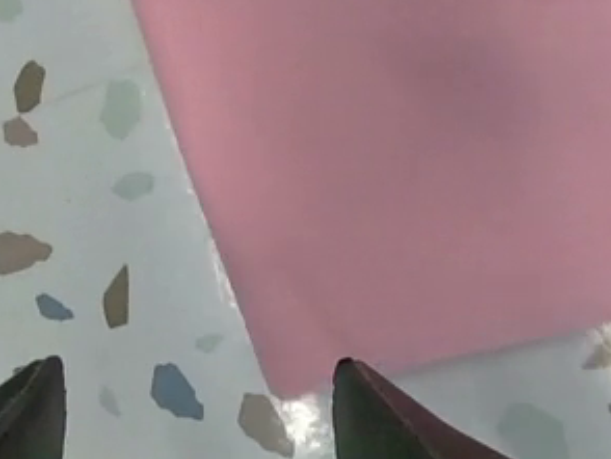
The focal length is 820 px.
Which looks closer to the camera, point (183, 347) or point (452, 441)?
point (452, 441)

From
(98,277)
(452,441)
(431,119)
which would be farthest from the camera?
(98,277)

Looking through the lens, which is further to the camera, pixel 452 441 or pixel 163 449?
pixel 163 449

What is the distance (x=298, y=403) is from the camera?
219 mm

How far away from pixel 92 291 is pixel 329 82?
0.280 feet

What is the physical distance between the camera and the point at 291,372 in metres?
0.22

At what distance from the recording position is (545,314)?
0.669 feet

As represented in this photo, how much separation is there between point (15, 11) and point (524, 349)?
0.15 metres

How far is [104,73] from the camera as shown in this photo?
209 millimetres

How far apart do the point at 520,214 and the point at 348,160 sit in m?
0.04

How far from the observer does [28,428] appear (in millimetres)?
114

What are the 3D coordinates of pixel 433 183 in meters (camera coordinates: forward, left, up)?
(0.202, -0.030, 0.011)

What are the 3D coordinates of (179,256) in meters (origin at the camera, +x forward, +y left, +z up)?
(0.215, 0.034, -0.007)

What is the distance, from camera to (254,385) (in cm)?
21.9

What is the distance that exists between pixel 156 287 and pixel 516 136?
0.10m

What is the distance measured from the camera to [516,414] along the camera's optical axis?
0.21 meters

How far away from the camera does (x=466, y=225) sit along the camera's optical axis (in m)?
0.20

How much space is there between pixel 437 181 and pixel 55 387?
107mm

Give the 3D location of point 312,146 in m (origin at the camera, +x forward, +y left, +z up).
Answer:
(0.204, -0.001, 0.020)

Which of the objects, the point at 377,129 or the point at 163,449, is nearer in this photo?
the point at 377,129

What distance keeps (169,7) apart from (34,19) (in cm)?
3.7

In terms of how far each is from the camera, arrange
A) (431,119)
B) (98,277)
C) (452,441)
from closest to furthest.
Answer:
(452,441)
(431,119)
(98,277)

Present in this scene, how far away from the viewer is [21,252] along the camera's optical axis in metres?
0.22
